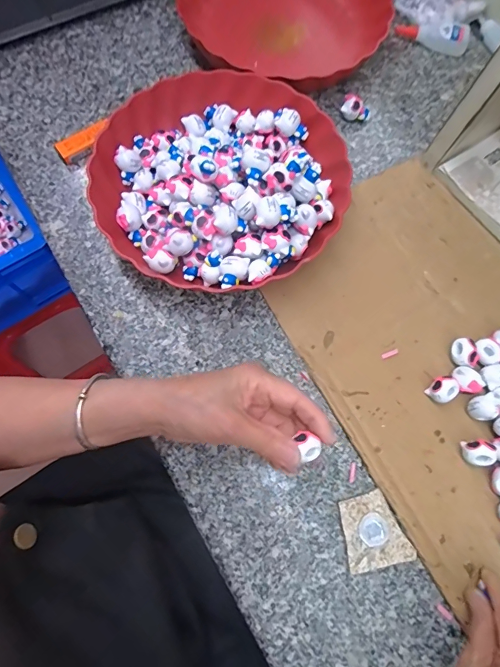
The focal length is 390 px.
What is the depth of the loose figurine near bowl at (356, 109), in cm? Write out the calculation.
Opposite edges: (339, 110), (369, 110)
Real size ≈ 3.4 cm
Apparent size = 369 - 339 = 30 px
Depth = focal length · real size / apparent size = 390 · 3.4 / 30 = 44.2 cm
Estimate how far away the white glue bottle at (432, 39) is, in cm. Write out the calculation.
Opposite edges: (394, 30), (469, 41)
Real size ≈ 9.4 cm
Apparent size = √((469 - 394)² + (41 - 30)²) = 76 px
Depth = focal length · real size / apparent size = 390 · 9.4 / 76 = 48.2 cm
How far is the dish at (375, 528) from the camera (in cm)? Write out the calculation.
Opposite edges: (374, 512), (373, 548)
Real size ≈ 3.0 cm
Apparent size = √((374 - 373)² + (548 - 512)²) = 36 px
Depth = focal length · real size / apparent size = 390 · 3.0 / 36 = 32.5 cm
